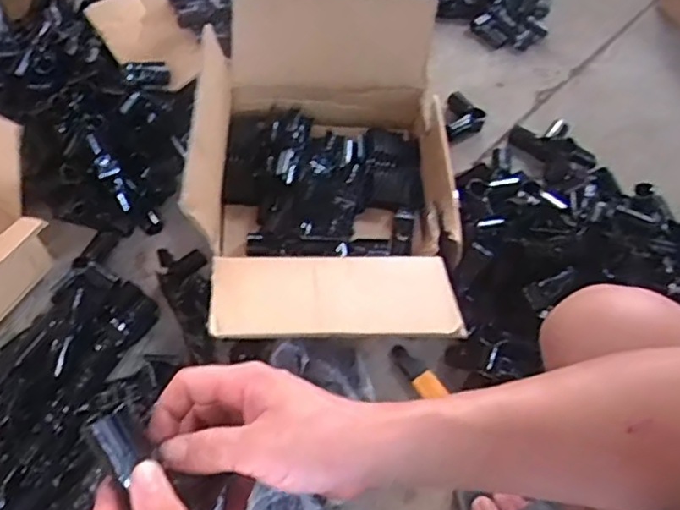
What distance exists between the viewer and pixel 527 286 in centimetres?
85.4

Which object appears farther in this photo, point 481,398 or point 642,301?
point 642,301

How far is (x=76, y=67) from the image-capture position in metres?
0.984

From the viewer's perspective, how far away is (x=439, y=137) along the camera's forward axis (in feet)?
3.186

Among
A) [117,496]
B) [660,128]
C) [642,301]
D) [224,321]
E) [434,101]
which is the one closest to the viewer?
[117,496]

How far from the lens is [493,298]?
0.887 meters

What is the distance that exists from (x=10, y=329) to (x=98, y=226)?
193mm

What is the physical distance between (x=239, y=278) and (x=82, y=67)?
51.0 centimetres

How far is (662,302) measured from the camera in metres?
0.495

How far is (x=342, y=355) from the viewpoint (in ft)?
2.809

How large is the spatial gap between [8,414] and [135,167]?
389mm

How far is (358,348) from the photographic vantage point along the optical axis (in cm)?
86.8

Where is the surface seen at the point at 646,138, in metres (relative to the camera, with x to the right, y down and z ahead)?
(0.557, -0.217, 1.192)

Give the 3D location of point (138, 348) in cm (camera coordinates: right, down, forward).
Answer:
(-29.3, 13.5, 89.2)

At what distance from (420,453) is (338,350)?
1.572ft

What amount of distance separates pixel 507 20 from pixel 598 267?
2.190 ft

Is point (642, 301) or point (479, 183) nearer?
point (642, 301)

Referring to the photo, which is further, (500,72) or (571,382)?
(500,72)

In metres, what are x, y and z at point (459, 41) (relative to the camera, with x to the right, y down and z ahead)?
(0.236, -0.427, 1.253)

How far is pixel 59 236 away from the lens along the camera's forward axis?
0.906 m

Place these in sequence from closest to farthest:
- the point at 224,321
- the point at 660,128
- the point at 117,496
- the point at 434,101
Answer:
the point at 117,496 < the point at 224,321 < the point at 434,101 < the point at 660,128

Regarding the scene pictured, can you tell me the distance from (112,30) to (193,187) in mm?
508

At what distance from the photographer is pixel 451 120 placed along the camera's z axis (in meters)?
1.145
